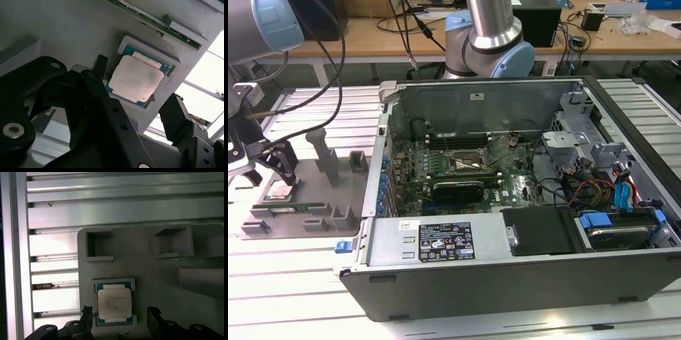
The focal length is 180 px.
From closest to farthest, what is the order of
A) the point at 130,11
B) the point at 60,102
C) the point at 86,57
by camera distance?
the point at 60,102 → the point at 130,11 → the point at 86,57

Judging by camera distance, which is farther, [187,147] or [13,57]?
[13,57]

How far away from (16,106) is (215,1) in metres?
0.14

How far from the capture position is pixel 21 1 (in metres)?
0.17

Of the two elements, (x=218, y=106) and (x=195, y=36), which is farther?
(x=218, y=106)

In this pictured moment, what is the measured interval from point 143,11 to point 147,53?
3.5 cm

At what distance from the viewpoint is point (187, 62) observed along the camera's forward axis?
0.568 ft

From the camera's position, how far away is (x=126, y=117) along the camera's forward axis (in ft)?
0.28

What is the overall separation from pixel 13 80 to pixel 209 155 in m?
0.10

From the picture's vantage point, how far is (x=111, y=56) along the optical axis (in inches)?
7.11

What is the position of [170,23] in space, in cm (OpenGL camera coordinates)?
(4.5, 4.6, -13.7)

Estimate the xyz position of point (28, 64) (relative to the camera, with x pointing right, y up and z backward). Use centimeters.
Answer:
(-4.3, 1.0, -9.9)

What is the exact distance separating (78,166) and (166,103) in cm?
10.0

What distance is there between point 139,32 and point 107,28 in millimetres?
29

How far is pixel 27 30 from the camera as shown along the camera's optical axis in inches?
7.00

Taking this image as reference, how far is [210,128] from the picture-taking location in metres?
0.22

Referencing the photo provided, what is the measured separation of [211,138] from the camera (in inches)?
8.94

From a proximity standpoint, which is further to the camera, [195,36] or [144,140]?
[195,36]

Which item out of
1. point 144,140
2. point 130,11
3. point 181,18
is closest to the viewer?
point 144,140

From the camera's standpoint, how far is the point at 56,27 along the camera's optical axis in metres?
0.17

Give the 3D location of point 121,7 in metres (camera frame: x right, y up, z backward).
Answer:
(0.007, 0.054, -0.131)

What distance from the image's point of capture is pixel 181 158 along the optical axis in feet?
0.28

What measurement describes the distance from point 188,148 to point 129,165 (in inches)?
1.84
